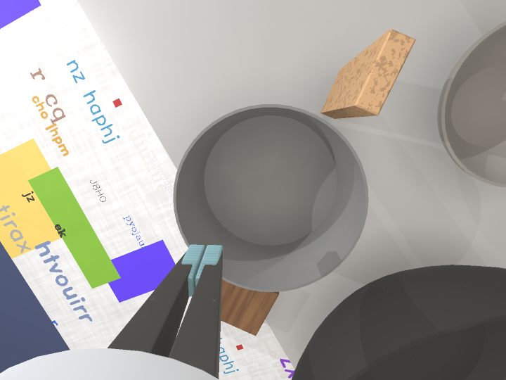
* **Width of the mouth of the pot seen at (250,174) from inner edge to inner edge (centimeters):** 11.7 centimetres
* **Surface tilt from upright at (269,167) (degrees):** 90 degrees
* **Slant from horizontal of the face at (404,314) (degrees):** 86 degrees
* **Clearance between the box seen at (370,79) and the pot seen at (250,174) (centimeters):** 1.0 centimetres
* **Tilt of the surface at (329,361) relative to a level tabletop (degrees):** 86 degrees
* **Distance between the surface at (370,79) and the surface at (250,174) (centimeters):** 12.5 centimetres
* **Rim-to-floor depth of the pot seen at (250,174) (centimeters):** 6.4 centimetres
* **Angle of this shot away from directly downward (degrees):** 14 degrees
